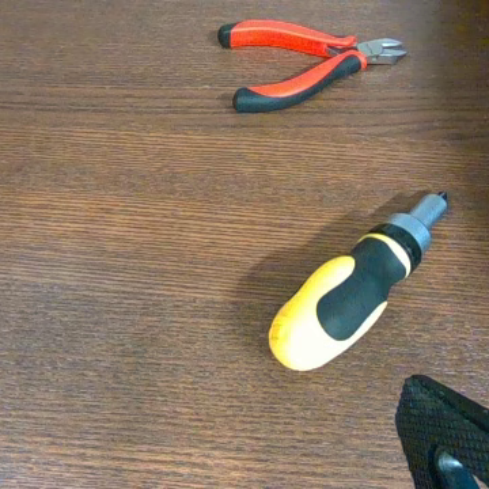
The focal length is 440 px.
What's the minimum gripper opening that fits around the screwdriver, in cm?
2.4 cm
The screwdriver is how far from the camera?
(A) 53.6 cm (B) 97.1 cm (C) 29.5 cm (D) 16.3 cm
D
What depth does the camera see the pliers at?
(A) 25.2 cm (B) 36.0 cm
A
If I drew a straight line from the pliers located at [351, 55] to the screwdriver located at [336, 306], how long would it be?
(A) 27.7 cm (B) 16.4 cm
B
